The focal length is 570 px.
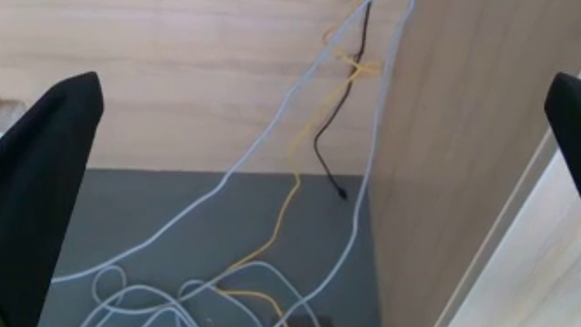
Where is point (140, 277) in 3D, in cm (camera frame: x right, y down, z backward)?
(-27.1, 20.7, -111.2)

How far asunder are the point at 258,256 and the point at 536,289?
0.592 m

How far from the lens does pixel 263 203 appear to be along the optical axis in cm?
119.9

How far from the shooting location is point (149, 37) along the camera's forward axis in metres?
0.985

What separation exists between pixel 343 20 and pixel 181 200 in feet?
1.637

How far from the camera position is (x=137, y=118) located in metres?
1.139

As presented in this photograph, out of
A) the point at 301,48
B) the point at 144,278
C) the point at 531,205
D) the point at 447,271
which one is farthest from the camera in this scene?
the point at 144,278

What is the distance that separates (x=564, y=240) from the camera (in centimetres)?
56.2

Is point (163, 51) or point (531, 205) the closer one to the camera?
point (531, 205)

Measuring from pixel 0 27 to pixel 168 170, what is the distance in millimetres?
431

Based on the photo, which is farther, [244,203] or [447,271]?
[244,203]

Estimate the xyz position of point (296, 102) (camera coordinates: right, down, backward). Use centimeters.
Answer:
(1.3, -11.2, -109.4)

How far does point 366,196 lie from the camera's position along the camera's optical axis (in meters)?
1.211

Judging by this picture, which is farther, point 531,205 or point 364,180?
point 364,180

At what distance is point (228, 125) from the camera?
1147 mm

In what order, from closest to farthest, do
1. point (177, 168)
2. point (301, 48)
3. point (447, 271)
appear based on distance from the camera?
point (447, 271) → point (301, 48) → point (177, 168)

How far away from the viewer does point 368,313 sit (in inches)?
43.02

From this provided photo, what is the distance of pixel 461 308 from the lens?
0.691 metres

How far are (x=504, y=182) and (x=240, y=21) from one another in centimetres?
54.3

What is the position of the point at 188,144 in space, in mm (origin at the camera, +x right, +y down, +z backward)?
(-202, -38, -1192)

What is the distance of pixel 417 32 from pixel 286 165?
464 mm

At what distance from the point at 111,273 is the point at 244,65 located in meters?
0.455

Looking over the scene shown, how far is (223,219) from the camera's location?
1.177 m
